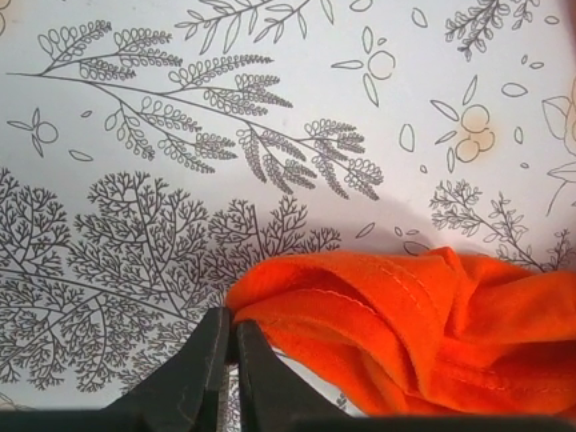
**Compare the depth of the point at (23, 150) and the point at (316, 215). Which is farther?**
the point at (316, 215)

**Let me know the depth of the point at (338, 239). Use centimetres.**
17.4 cm

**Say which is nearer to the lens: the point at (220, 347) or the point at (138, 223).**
the point at (220, 347)

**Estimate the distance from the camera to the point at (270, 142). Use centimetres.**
15.7 cm

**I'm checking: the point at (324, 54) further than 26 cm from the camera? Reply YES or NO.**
NO

